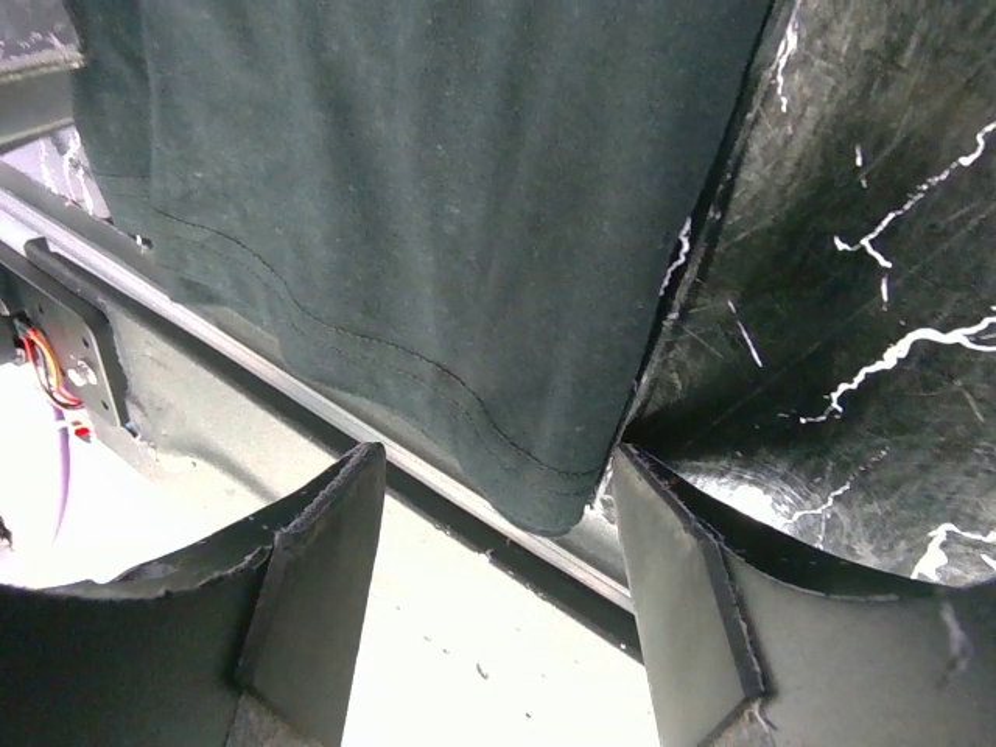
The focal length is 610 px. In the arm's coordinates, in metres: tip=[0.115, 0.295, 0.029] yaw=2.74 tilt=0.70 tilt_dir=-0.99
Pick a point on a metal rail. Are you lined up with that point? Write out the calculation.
Metal rail: at (217, 343)
Where the gripper would land if lowered vertically: (522, 438)
Gap right in the image ~ -0.155 m
Gap up in the image ~ -0.017 m, after correcting for the viewing angle (in raw pixels, the point is above the landing spot)
Image right, in the arm's axes = (cos(yaw), sin(yaw)) = (cos(2.74), sin(2.74)) = (-0.920, 0.391)
Image up, in the arm's axes = (-sin(yaw), cos(yaw)) = (-0.391, -0.920)
Move = gap right * image right + gap up * image up = -0.155 * (-0.920, 0.391) + (-0.017) * (-0.391, -0.920) = (0.149, -0.045) m
New position = tip + move = (0.115, 0.295) + (0.149, -0.045) = (0.264, 0.250) m
Distance to move = sqrt(0.149**2 + (-0.045)**2) = 0.156 m
Lined up (within 0.02 m)? 0.156 >= 0.02, so no
